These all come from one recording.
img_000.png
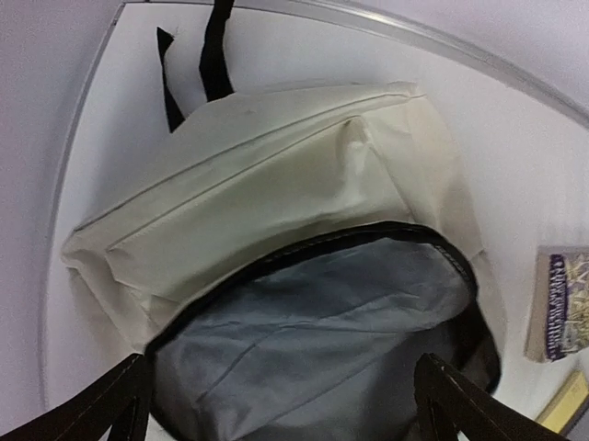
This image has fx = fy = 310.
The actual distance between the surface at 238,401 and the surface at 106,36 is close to 0.399 m.
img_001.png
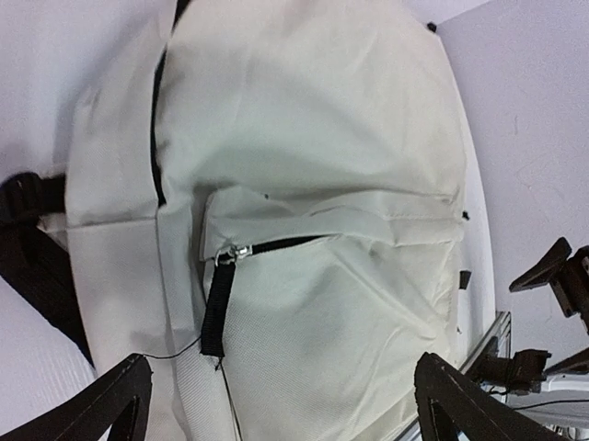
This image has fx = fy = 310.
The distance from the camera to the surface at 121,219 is 0.205 m.
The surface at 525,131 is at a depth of 0.533 m.
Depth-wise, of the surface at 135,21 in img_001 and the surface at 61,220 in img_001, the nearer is the surface at 61,220 in img_001.
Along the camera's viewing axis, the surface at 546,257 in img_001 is 0.244 m out.
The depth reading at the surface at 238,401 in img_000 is 0.224 m.
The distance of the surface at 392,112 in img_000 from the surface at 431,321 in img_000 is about 0.166 m.
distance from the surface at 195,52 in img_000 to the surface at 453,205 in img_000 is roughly 0.294 m
